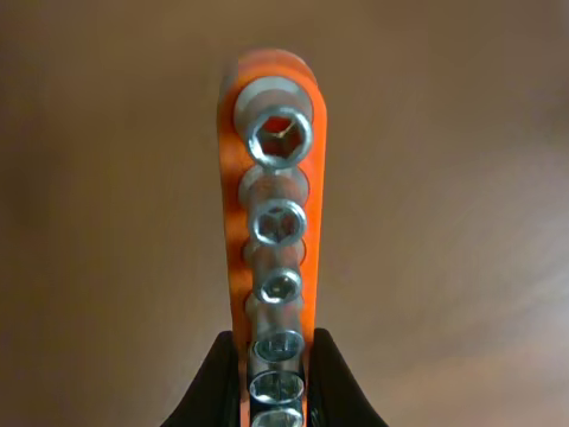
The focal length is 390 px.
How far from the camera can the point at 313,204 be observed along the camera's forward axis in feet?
0.239

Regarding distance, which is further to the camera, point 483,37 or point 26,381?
point 26,381

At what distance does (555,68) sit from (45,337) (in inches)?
16.86

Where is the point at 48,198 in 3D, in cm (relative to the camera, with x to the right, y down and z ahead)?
(-18.6, -1.2, 29.8)

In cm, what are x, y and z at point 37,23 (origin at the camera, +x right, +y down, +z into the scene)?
(-18.3, -14.1, 27.9)

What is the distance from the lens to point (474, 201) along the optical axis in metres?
0.265

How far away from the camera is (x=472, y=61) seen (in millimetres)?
252

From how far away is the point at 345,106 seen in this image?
0.265 m

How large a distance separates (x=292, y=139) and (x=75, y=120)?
279 mm

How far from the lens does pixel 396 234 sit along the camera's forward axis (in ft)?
0.897

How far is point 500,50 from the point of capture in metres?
0.250

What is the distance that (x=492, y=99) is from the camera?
0.254 m

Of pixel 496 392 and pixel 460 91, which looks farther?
pixel 496 392

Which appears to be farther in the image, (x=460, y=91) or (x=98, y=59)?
(x=98, y=59)

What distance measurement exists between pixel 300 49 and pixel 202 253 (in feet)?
0.532

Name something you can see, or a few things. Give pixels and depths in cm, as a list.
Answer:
- orange socket rail (234, 204): 7.3 cm

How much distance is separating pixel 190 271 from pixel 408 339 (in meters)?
0.171

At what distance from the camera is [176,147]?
0.281m
